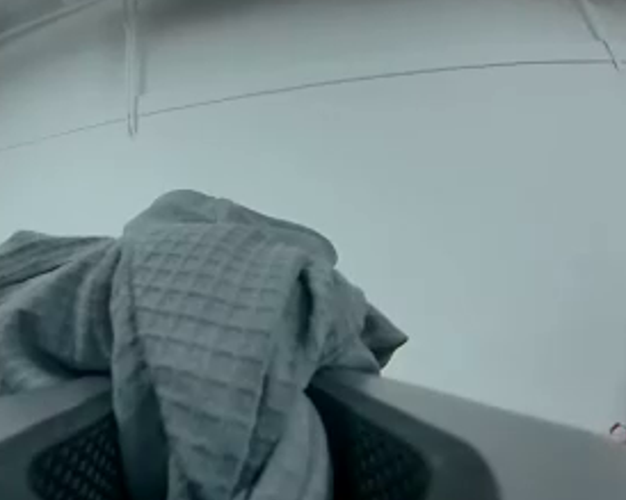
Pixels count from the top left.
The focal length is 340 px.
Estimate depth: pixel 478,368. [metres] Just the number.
1.34
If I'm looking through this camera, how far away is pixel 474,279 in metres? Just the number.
1.40
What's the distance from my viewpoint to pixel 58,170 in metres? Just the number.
1.48
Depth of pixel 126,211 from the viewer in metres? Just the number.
1.44
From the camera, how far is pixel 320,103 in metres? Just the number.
1.52
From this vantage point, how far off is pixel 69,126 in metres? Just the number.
1.52
